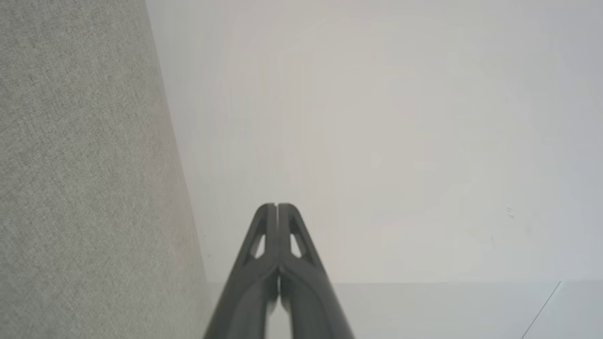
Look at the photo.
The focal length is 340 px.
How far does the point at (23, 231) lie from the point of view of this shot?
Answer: 6.4 inches
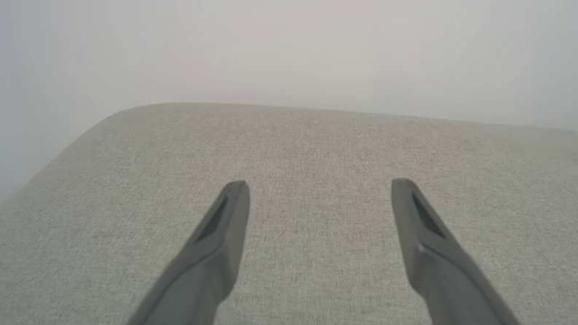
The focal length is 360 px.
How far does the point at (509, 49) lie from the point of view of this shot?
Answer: 22.2 inches
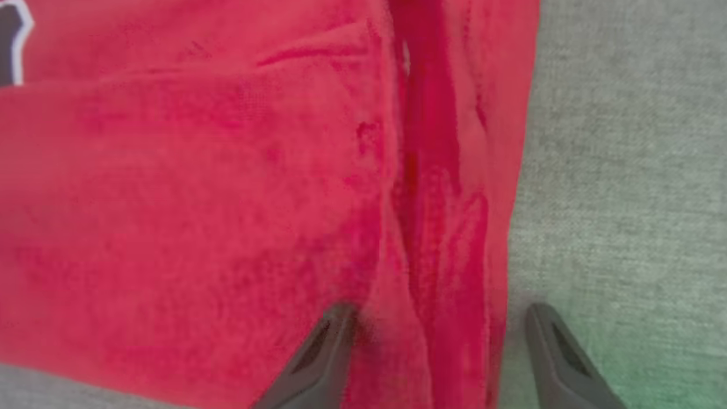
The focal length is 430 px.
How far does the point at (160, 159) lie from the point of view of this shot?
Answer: 4.7 inches
